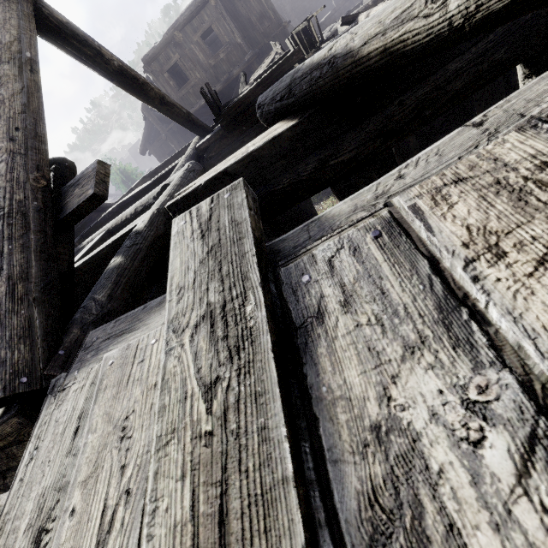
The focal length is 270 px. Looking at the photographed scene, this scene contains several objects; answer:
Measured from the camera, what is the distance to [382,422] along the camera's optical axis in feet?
2.09

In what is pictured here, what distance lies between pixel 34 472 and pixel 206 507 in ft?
3.64

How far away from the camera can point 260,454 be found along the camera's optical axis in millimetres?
661

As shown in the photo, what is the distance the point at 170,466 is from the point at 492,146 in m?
1.39

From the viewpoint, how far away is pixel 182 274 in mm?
1246

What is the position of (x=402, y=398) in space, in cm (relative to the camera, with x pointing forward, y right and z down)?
(64, 30, 29)

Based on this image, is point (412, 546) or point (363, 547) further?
point (363, 547)

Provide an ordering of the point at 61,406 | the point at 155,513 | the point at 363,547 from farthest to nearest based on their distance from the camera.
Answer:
the point at 61,406
the point at 155,513
the point at 363,547

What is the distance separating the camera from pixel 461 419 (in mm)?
567

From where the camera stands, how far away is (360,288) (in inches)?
33.8

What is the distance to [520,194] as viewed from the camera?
76 centimetres

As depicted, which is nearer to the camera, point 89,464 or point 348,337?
point 348,337

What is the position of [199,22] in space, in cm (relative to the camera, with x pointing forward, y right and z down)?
(1309, -358, -1200)

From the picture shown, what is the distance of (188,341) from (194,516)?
499 mm

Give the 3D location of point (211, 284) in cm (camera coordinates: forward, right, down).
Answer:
(111, -25, 4)

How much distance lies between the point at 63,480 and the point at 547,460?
153cm

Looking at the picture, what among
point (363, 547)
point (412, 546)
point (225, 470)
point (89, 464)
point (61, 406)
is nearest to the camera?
point (412, 546)

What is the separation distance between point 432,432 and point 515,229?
0.55 metres

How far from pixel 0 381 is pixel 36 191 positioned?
1500mm

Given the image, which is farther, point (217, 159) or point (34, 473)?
point (217, 159)

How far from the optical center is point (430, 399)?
612 millimetres

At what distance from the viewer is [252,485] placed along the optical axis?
0.63m

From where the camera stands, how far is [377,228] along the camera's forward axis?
95cm
